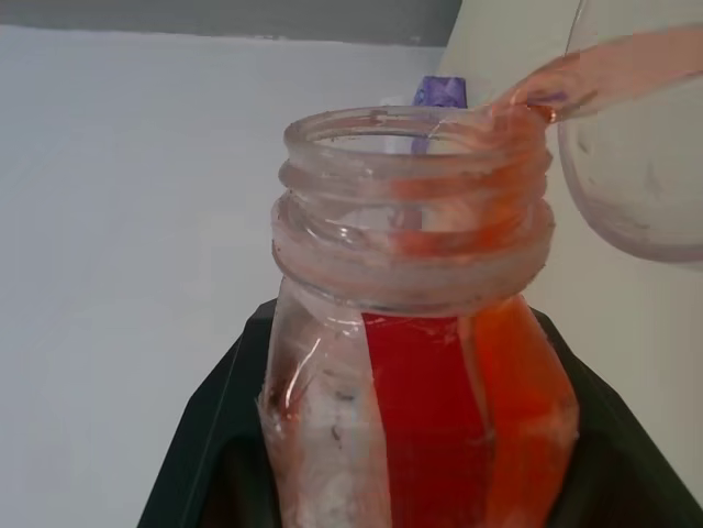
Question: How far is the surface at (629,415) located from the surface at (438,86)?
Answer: 23.9 inches or so.

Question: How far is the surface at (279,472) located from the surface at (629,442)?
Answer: 2.1 inches or so.

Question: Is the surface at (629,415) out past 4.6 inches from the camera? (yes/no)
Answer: No.

